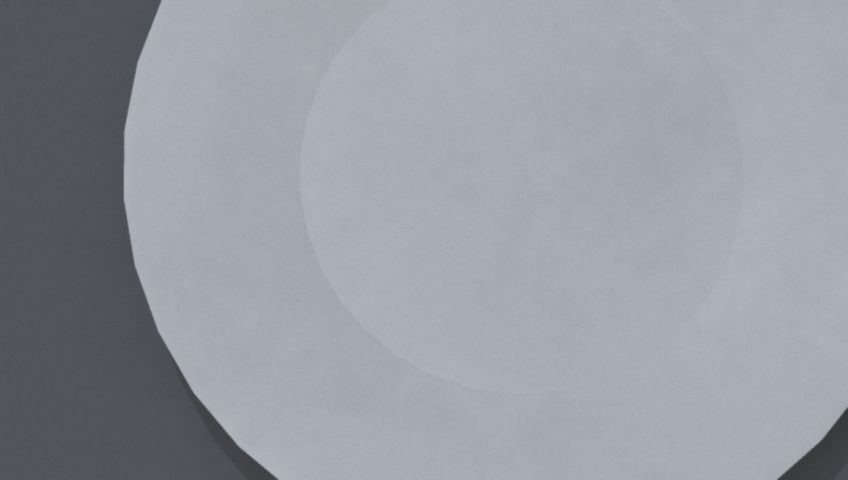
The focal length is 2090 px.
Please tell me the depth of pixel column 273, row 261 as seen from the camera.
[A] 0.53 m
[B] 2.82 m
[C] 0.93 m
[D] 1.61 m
A

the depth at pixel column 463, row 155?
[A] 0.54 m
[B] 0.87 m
A

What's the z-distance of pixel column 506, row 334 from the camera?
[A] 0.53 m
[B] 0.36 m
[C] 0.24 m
A

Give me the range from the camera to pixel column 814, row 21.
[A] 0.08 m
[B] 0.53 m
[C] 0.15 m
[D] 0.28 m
B

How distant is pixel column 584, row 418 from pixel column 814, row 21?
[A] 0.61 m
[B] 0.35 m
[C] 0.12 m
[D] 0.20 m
C

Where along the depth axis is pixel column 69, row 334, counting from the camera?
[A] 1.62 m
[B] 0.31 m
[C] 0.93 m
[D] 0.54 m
D

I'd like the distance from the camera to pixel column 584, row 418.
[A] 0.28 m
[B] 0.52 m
B

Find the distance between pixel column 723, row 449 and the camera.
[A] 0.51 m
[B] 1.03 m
A

